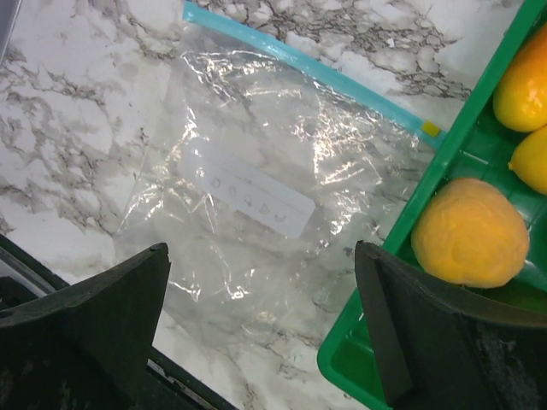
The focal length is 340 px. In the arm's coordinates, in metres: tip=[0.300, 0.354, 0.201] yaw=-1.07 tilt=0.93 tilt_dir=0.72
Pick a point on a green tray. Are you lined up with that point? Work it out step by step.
Green tray: pixel (477, 149)
Going straight down, the gripper lands at: (326, 232)
Error right in the picture ≈ 0.132 m
Error up in the picture ≈ 0.070 m
Picture right, in the arm's axes = (cos(yaw), sin(yaw)) = (cos(-1.07), sin(-1.07)) = (0.480, -0.877)
Picture up, in the arm's axes = (-sin(yaw), cos(yaw)) = (0.877, 0.480)
Move = error right × picture right + error up × picture up = 0.132 × (0.480, -0.877) + 0.070 × (0.877, 0.480) = (0.125, -0.082) m
New position = tip + move = (0.300, 0.354) + (0.125, -0.082) = (0.425, 0.272) m
Distance to move = √(0.125² + (-0.082)²) = 0.149 m
Lined up (within 0.02 m)? 0.149 ≥ 0.02, so no
